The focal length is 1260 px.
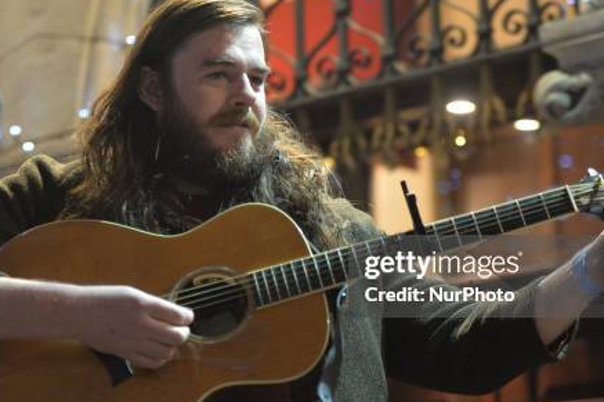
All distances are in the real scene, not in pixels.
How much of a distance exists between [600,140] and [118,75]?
2135mm

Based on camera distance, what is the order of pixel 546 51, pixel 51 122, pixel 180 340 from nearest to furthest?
pixel 180 340
pixel 546 51
pixel 51 122

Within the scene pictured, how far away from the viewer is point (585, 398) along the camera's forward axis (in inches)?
157

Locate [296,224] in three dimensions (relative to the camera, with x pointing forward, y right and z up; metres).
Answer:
(2.08, -0.01, -0.04)

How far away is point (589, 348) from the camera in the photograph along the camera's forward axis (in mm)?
4024

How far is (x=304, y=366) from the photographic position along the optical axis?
1899 mm

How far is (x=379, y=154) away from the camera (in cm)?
450

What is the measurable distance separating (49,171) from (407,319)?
0.68m

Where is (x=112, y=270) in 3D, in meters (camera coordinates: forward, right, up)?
(2.06, -0.31, -0.11)

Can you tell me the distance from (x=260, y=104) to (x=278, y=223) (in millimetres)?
251

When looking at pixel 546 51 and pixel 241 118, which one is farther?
pixel 546 51

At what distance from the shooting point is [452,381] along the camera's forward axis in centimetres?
211

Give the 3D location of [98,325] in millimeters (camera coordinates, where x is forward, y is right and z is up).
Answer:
(1927, -313, -191)

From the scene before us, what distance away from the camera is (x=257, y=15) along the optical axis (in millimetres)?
2267

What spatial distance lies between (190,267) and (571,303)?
61cm

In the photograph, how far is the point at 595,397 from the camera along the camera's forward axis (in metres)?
3.98

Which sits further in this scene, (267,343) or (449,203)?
(449,203)

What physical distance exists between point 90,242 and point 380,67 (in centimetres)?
255

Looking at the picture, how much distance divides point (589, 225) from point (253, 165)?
1.77m

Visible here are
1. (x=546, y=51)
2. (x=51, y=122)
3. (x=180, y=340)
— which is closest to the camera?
(x=180, y=340)

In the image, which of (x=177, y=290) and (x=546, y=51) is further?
(x=546, y=51)

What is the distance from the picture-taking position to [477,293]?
7.02ft

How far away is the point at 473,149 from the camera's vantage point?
170 inches
